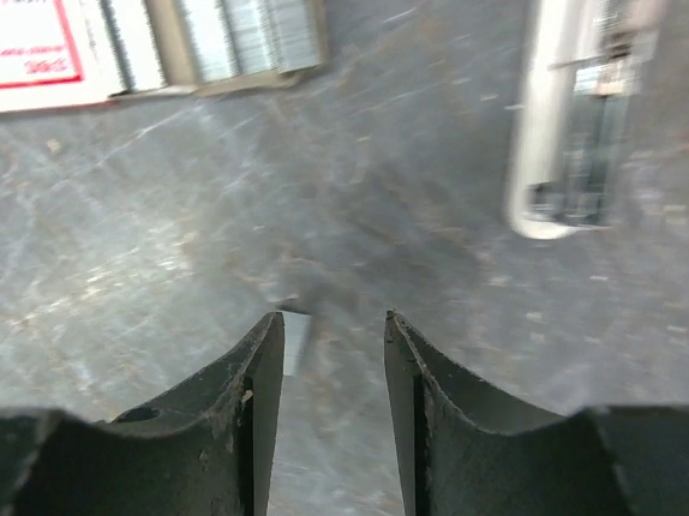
How far do you reckon pixel column 570, row 46 is from pixel column 491, row 149?
(1) 20 mm
(2) 42 mm
(3) 89 mm
(4) 186 mm
2

Answer this for the image: pixel column 478, row 382 closer to the camera than pixel column 418, row 237?
(1) Yes
(2) No
1

depth check: pixel column 537, row 252 beyond pixel column 88, row 311?
(1) Yes
(2) No
1

Need depth of pixel column 491, row 149 from the camera.
(1) 82 mm
(2) 179 mm
2

By how much does the camera's distance to pixel column 679, row 177 exceed its distance to pixel column 570, row 46?
(1) 30 mm
(2) 48 mm
2

